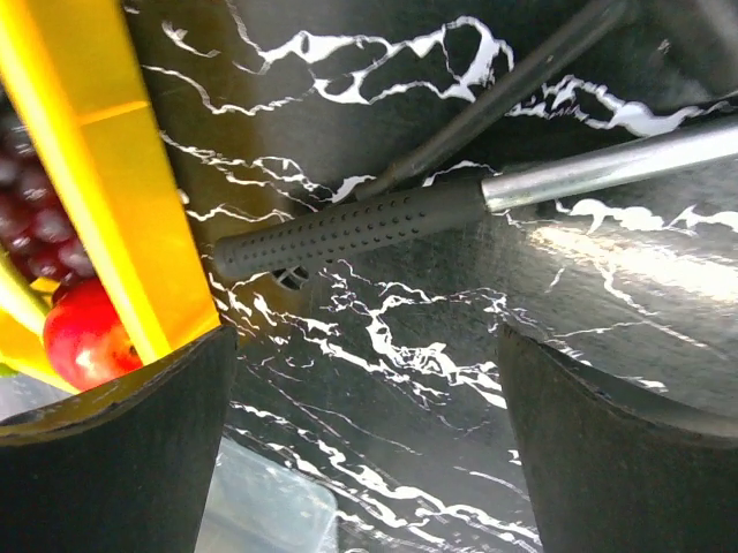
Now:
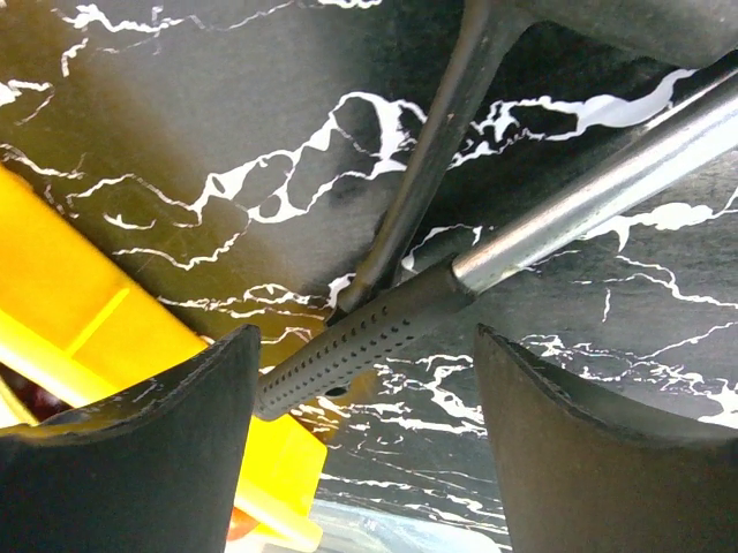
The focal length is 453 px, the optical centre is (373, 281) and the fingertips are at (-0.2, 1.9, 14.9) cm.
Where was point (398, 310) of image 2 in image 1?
[418, 203]
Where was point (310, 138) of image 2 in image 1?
[414, 40]
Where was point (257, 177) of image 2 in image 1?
[346, 54]
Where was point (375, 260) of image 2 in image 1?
[412, 161]
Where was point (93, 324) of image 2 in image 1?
[102, 113]
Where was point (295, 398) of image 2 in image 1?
[273, 259]
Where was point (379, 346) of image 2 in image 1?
[385, 229]
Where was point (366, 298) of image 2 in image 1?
[386, 191]
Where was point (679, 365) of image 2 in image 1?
[580, 351]
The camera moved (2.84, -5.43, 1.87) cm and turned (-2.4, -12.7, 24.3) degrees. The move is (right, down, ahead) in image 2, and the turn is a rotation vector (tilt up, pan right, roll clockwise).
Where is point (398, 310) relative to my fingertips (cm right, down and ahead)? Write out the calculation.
Same point in image 1: (418, 203)
Lens distortion: small
Without the rotation = (418, 203) rotated by (2.4, 12.7, -24.3) degrees = (478, 146)
Parallax in y = 146 − 310 = -164 px
Pixels from centre = 146 − 281 = -135 px
Depth = (focal length × move down − pixels from centre × move ahead) ÷ parallax = (453 × (-5.43) − (-135) × 1.87) ÷ (-164) = (-2459.79 − (-252.45)) ÷ (-164) = -2207.34 ÷ (-164) = 13.5 cm
Right of the camera = (x − centre x) × depth ÷ focal length = (398 − 373) × 13.5 ÷ 453 = 0.7 cm
Down from the camera = (y − centre y) × depth ÷ focal length = (310 − 281) × 13.5 ÷ 453 = 0.9 cm
From the fingertips = (right, down, depth) − fingertips = (0.7, 0.9, 13.5) − (-0.2, 1.9, 14.9) = (0.9, -1.0, -1.4) cm
Would closing now pinch that exact spot? maybe
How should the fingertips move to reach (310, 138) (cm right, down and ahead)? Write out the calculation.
Same point in image 1: (414, 40)
Lens distortion: small
Without the rotation = (414, 40) rotated by (2.4, 12.7, -24.3) degrees = (404, -6)
Parallax in y = -6 − 138 = -144 px
Pixels from centre = -6 − 281 = -287 px
Depth = (focal length × move down − pixels from centre × move ahead) ÷ parallax = (453 × (-5.43) − (-287) × 1.87) ÷ (-144) = (-2459.79 − (-536.69)) ÷ (-144) = -1923.1 ÷ (-144) = 13.4 cm
Right of the camera = (x − centre x) × depth ÷ focal length = (310 − 373) × 13.4 ÷ 453 = -1.9 cm
Down from the camera = (y − centre y) × depth ÷ focal length = (138 − 281) × 13.4 ÷ 453 = -4.2 cm
From the fingertips = (right, down, depth) − fingertips = (-1.9, -4.2, 13.4) − (-0.2, 1.9, 14.9) = (-1.7, -6.1, -1.5) cm
Would closing now pinch that exact spot? no
